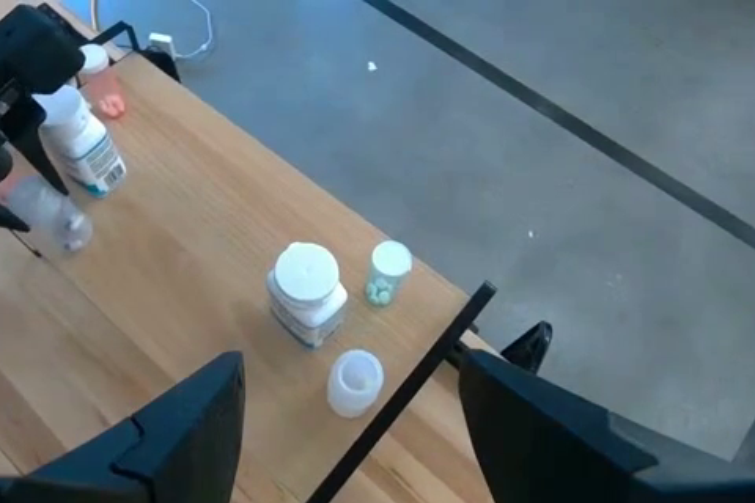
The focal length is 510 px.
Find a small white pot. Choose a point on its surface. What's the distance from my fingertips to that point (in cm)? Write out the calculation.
Where the fingertips would meet: pixel (361, 370), depth: about 10.9 cm
Small white pot: pixel (353, 382), depth: about 30.8 cm
Forward = object depth - fingertip depth = 30.8 - 10.9 = 19.9 cm
Right of the fingertips: about 1.4 cm
Down from the fingertips: about 4.1 cm
Total distance = sqrt(forward^2 + right^2 + down^2) = sqrt(19.9^2 + 1.4^2 + 4.1^2) = 20.4 cm
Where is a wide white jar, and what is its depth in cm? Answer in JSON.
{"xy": [305, 291], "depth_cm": 30.6}
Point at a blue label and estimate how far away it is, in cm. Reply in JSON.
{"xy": [90, 150], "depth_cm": 38.0}
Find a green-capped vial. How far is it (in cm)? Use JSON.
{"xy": [389, 272], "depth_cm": 33.8}
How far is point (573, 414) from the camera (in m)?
0.074
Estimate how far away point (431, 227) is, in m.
1.596
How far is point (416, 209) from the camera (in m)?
1.620
